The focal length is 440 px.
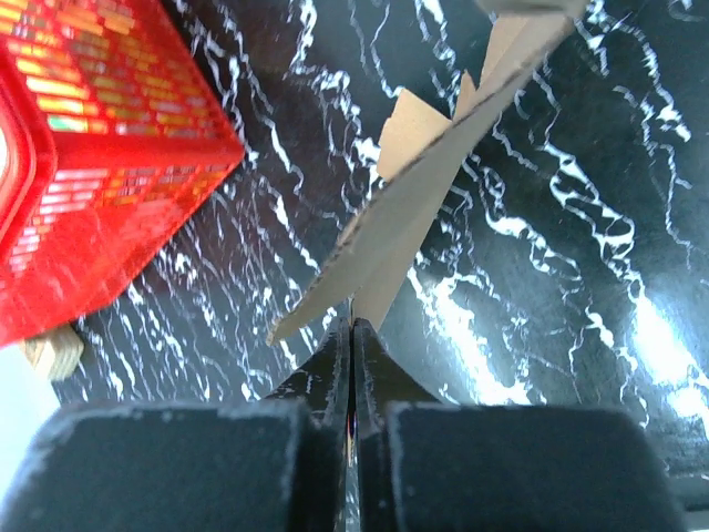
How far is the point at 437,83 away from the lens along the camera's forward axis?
1.186 feet

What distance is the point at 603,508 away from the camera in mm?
29

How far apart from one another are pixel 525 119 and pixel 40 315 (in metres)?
0.57

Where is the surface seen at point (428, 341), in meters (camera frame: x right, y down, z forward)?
(0.066, 0.068, 0.417)

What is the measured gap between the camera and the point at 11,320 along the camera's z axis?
1.583 ft

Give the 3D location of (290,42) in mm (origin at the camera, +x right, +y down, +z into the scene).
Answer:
(-67, -224, 422)

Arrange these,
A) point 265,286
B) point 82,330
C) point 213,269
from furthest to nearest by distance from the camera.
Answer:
point 82,330 > point 213,269 > point 265,286

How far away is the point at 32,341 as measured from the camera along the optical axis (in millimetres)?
737

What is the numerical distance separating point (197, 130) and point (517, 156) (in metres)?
0.29

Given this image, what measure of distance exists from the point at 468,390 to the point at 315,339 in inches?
12.87

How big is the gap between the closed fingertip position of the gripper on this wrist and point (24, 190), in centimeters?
25.5

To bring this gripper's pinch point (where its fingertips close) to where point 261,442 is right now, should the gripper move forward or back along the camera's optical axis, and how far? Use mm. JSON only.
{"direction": "back", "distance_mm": 106}

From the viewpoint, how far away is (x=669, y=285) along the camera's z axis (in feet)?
1.02

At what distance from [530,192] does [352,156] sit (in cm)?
16.6

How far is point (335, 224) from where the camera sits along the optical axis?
44.1 cm

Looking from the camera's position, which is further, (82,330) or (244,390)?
(82,330)

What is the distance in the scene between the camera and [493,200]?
359 millimetres

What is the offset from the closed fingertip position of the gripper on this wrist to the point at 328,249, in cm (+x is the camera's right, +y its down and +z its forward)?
(-3.0, -4.1, 30.2)

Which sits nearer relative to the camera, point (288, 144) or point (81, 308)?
point (288, 144)

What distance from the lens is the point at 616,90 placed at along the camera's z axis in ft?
0.99

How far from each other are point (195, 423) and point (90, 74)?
40.2cm

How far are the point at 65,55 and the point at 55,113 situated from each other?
0.07 meters

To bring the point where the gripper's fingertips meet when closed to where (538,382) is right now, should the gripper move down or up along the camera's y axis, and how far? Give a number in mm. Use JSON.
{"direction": "down", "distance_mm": 77}

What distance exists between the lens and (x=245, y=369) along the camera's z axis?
0.56 metres

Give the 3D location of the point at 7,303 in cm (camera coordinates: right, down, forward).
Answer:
(-35.7, 3.3, 43.5)

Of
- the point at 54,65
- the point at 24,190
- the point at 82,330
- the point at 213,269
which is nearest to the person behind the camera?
the point at 24,190
